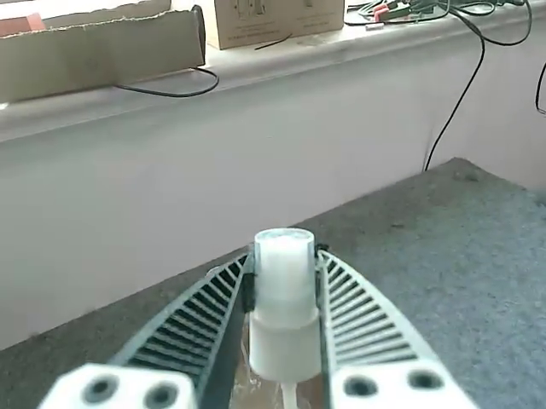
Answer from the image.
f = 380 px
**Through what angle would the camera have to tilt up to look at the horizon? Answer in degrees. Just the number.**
32

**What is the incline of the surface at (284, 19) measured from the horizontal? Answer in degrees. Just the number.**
87

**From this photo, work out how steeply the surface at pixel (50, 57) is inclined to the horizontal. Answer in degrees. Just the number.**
79

